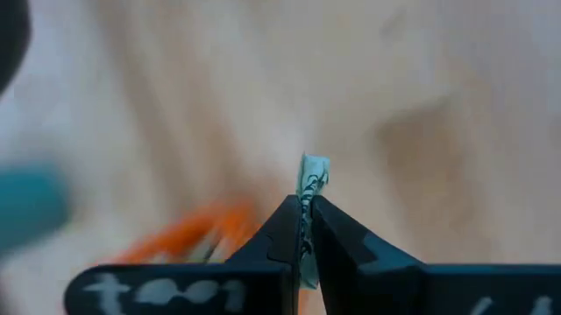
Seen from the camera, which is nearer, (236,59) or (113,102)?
(236,59)

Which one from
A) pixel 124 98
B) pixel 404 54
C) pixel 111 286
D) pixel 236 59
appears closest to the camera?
pixel 111 286

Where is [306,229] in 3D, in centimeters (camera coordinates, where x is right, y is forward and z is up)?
(0.8, 9.4, -2.3)

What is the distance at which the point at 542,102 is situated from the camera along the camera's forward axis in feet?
0.446

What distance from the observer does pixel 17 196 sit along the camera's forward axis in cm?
23.5

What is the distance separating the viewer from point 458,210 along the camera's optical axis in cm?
15.7

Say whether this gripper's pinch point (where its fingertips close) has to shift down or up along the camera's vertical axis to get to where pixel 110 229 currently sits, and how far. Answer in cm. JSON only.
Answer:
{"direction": "down", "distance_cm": 4.2}

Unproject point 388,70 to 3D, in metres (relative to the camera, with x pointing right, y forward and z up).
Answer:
(0.058, 0.155, 0.050)

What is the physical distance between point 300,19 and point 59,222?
0.917 feet

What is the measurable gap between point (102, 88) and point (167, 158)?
0.264 ft

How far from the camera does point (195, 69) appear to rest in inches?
7.65

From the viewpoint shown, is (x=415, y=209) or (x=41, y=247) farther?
(x=41, y=247)

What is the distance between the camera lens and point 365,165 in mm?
169

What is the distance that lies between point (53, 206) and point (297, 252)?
28.8 cm

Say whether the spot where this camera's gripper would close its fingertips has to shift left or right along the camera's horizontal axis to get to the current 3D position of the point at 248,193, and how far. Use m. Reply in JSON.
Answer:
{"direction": "left", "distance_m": 0.034}

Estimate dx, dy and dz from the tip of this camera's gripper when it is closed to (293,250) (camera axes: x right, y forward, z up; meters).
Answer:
(-0.008, -0.045, -0.001)

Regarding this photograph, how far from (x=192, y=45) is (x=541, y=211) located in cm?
22.6

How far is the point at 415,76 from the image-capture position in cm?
15.2

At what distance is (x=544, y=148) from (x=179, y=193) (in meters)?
0.226

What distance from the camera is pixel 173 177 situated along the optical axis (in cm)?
21.8

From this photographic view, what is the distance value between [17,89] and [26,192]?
98 mm

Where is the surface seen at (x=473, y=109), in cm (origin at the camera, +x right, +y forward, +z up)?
(9.9, 14.6, 2.7)

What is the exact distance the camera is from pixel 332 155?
174 millimetres

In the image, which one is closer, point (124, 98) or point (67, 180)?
point (124, 98)

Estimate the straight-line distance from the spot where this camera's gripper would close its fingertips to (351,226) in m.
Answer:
0.033

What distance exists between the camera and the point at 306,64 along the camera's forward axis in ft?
0.556

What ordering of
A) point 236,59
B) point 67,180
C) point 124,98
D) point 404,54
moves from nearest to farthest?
point 404,54, point 236,59, point 124,98, point 67,180
